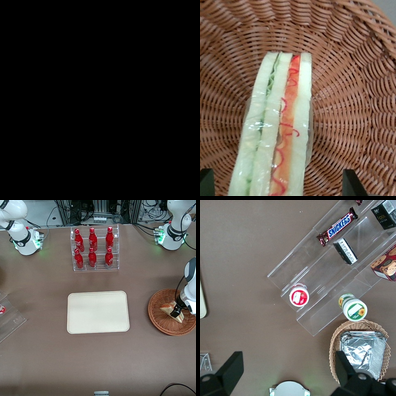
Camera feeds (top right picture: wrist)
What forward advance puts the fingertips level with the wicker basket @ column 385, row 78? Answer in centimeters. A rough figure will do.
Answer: 6
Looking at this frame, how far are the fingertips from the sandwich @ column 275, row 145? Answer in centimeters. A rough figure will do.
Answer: 2
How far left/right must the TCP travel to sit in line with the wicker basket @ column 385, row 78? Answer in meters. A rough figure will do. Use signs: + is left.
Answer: -0.10
